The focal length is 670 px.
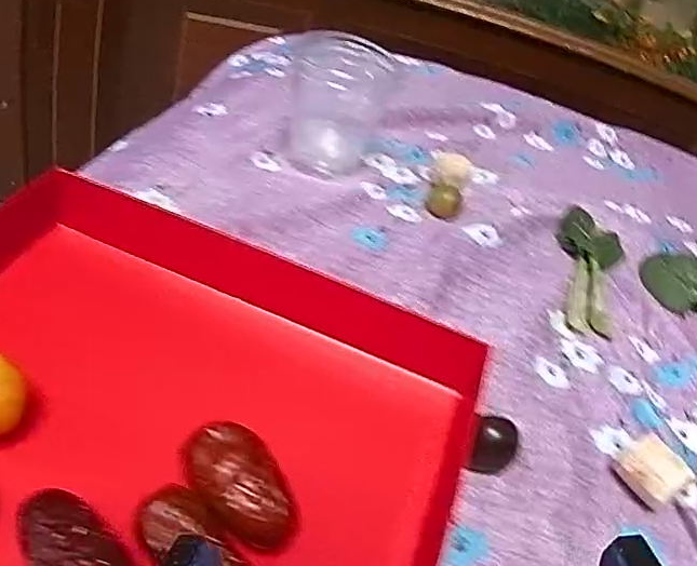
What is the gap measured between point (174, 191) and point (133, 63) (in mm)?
1208

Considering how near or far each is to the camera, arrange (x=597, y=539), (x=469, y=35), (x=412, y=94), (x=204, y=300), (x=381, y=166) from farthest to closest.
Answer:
(x=469, y=35), (x=412, y=94), (x=381, y=166), (x=204, y=300), (x=597, y=539)

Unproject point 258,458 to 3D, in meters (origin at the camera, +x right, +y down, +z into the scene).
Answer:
(-0.031, 0.059, 0.220)

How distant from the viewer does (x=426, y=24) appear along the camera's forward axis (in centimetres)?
127.1

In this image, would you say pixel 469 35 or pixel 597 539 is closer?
pixel 597 539

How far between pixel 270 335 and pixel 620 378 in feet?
0.621

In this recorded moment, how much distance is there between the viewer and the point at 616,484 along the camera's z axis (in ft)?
0.931

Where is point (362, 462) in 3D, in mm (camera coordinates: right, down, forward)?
(5, 73, 262)

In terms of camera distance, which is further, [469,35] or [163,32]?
[163,32]

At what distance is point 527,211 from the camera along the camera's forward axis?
0.492m

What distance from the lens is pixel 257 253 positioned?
304mm

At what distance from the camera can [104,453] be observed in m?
0.233

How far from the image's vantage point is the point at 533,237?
1.489 feet

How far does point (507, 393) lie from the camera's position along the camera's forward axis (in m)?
0.319

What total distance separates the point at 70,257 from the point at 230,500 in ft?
0.553

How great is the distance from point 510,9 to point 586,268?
3.372 feet

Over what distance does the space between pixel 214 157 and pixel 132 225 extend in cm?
13.5

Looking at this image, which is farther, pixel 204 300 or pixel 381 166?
pixel 381 166

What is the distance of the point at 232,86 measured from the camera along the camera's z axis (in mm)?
542

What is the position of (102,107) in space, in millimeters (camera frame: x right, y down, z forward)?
(-593, -431, 1486)

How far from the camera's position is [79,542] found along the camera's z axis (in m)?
0.176

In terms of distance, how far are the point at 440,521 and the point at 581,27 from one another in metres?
1.297

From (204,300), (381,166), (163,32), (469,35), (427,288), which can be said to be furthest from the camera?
(163,32)
